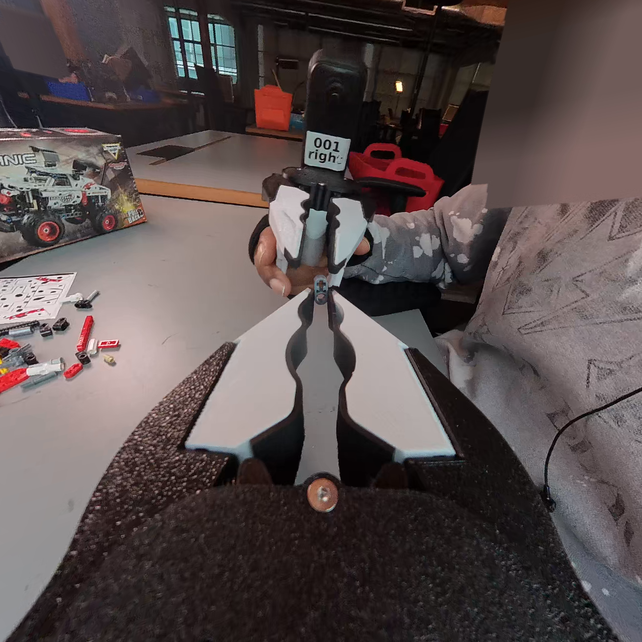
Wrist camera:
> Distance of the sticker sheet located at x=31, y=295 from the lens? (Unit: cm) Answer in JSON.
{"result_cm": 33}
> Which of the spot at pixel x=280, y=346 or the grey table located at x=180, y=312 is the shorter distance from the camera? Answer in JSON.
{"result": "spot at pixel x=280, y=346"}
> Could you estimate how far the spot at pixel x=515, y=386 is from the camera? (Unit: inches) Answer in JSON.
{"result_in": 9}
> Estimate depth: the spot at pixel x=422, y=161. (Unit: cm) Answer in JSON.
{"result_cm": 379}
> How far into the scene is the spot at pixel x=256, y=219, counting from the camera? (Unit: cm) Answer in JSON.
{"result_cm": 62}
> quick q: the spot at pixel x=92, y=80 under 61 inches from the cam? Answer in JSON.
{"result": false}
